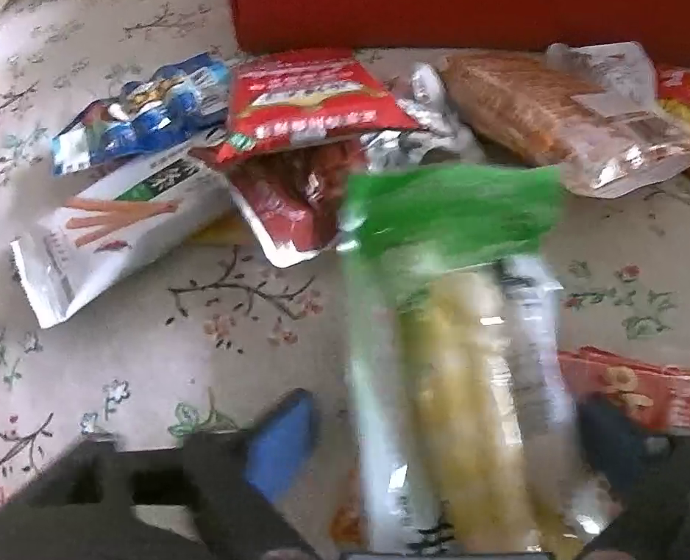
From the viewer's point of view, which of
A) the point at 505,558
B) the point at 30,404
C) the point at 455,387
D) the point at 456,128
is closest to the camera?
the point at 505,558

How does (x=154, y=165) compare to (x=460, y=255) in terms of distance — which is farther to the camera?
(x=154, y=165)

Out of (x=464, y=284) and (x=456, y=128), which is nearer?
(x=464, y=284)

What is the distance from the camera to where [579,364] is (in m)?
0.16

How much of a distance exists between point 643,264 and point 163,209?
6.92 inches

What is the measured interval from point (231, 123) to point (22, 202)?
0.403ft

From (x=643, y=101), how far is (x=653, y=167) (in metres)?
0.07

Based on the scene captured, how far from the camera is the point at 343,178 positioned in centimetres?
18.2

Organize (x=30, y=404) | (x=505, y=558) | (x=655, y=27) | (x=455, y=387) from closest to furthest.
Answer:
1. (x=505, y=558)
2. (x=455, y=387)
3. (x=30, y=404)
4. (x=655, y=27)

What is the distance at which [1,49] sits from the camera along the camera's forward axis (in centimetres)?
29.3

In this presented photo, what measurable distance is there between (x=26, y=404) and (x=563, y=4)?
11.48 inches

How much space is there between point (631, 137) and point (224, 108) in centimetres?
16.1

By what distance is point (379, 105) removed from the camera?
0.17 m

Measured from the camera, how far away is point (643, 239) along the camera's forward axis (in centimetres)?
18.9

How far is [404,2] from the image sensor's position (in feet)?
0.77

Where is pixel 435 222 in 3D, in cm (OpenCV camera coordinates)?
(2.5, -1.6, 15.2)

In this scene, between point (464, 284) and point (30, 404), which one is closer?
point (464, 284)

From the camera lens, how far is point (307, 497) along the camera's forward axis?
5.86 inches

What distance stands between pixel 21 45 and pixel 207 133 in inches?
8.04

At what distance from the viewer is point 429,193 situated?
152 millimetres

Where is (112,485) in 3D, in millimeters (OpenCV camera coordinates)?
(-40, 34, 81)

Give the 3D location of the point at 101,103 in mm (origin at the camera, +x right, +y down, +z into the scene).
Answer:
(-118, -81, 231)

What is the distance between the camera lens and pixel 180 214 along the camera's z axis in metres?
0.18
